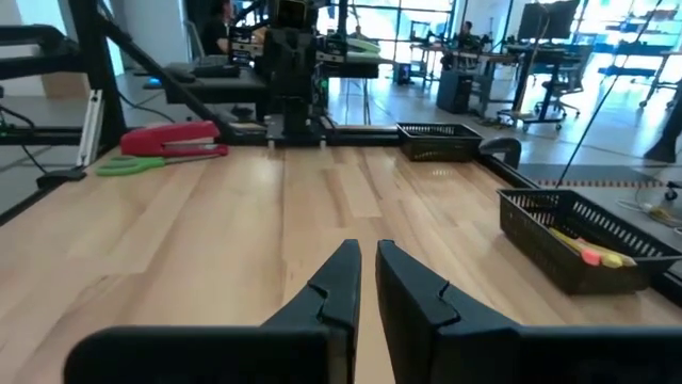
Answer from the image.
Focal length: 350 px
The image puts the stapler at a depth of 62.3 cm.
Measured across, the stapler comes to 5.8 cm.
Along the camera's viewing axis, the pink eraser at (590, 256) is 29.7 cm out.
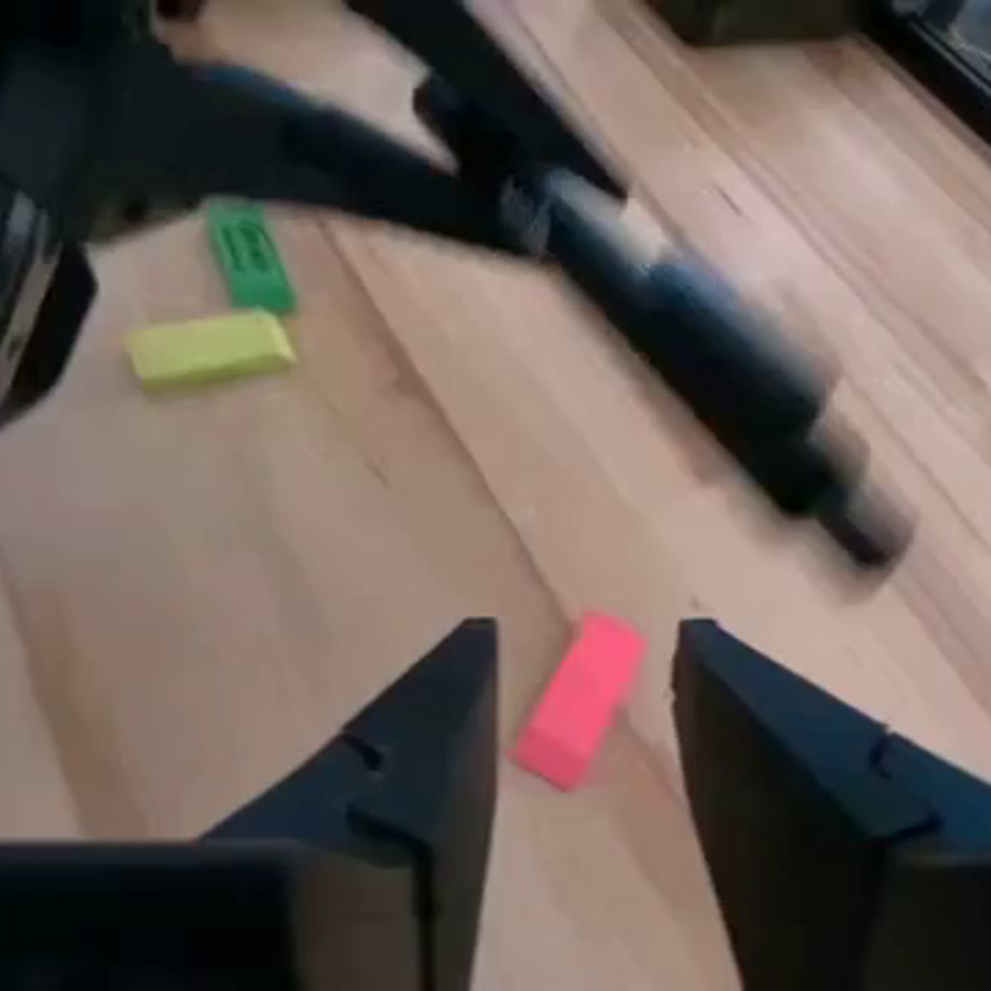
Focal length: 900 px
The image puts the yellow eraser at (232, 345) at a depth of 28.6 cm.
Measured across, the pink eraser at (587, 686) comes to 1.8 cm.
Along the camera's viewing axis, the pink eraser at (587, 686) is 24.8 cm out.
